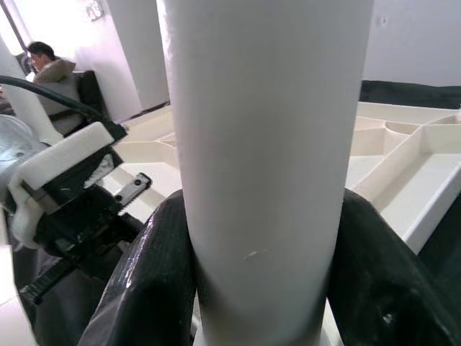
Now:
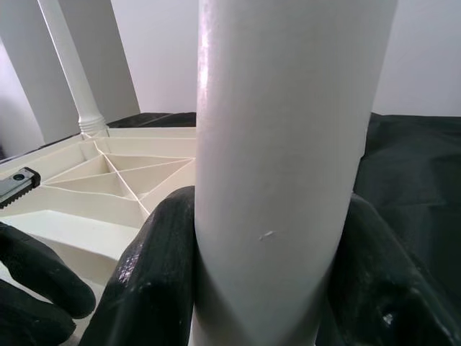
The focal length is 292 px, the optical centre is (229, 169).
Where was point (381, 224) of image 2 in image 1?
on the gripper
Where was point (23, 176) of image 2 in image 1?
[140, 182]
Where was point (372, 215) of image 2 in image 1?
on the gripper
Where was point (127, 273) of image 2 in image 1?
on the gripper
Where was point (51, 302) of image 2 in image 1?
hidden
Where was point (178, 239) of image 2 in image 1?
on the gripper
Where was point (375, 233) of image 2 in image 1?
on the gripper
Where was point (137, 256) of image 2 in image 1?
on the gripper
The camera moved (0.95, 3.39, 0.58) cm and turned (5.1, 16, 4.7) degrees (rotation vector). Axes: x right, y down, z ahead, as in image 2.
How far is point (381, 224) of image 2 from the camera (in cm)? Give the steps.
Same point in image 1: it moves with the camera, so can't triangulate
Estimated depth ~ 6.3 cm
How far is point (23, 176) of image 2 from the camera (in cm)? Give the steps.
Same point in image 1: (140, 182)
Lens distortion: small
Without the rotation = (140, 182) rotated by (-5.1, -16, -4.7) degrees = (41, 224)
Disparity in y = 224 - 176 = 48 px
Pixels from centre = 224 - 169 = 55 px
Depth = (focal length * move down - pixels from centre * move ahead) / disparity = (292 * 3.39 - 55 * 0.58) / 48 = (989.88 - 31.9) / 48 = 957.98 / 48 = 20.0 cm
